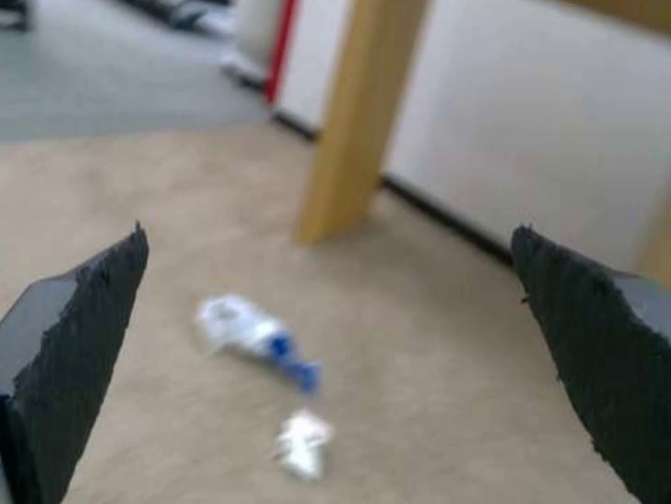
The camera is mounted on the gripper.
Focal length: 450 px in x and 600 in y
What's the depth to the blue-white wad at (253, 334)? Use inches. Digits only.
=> 28.2
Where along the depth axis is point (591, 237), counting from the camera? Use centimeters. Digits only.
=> 136.5
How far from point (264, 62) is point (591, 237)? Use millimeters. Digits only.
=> 1425
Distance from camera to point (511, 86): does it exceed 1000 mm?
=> yep
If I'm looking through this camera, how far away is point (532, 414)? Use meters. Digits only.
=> 0.902
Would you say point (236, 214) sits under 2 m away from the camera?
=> yep
